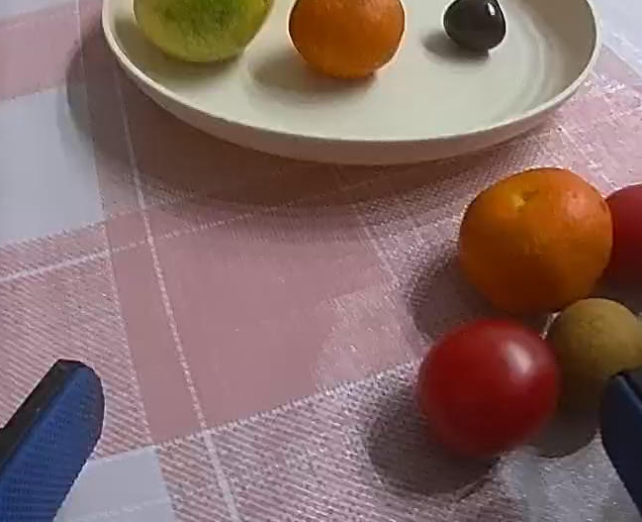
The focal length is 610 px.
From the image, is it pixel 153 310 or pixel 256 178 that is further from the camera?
pixel 256 178

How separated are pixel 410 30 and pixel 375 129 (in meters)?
0.066

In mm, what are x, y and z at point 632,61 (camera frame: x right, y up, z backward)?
(143, 88, -242)

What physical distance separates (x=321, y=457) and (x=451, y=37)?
0.555ft

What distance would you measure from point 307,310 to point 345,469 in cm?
4.5

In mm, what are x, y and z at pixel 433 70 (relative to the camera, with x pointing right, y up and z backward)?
(43, 73, -223)

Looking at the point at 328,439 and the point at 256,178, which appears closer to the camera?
the point at 328,439

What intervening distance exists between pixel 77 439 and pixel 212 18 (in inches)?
5.69

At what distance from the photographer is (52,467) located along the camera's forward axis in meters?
0.096

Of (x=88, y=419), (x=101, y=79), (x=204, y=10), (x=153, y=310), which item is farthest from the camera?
(x=101, y=79)

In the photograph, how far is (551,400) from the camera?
0.413ft

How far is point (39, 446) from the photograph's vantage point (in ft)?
0.301

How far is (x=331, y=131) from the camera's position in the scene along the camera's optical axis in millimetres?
201

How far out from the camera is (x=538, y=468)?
0.136 metres

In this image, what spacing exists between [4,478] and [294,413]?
77mm

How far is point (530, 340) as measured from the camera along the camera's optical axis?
0.128m

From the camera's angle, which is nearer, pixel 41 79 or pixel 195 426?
pixel 195 426

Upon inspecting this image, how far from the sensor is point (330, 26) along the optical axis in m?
0.195

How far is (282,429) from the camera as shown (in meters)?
0.142

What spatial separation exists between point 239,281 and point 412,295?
4.7cm

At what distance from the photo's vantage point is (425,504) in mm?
131

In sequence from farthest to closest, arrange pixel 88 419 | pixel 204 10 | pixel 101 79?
pixel 101 79, pixel 204 10, pixel 88 419

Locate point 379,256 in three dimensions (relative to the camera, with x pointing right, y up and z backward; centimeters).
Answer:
(1.7, 0.1, -17.4)
